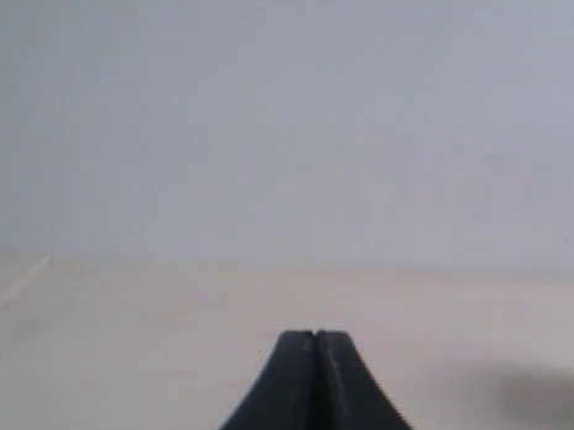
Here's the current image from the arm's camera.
**Question:** Estimate how far from the lens pixel (406, 379) is. [metres]
**Answer:** 0.509 meters

**Question:** Estimate how far from the lens pixel (548, 336) is. [metres]
**Answer:** 0.568 meters

**Question:** Estimate how far from the lens pixel (121, 76) is. [metres]
**Answer:** 0.644 meters

**Question:** Estimate how far from the lens pixel (435, 338) is. [metres]
**Answer:** 0.567 meters

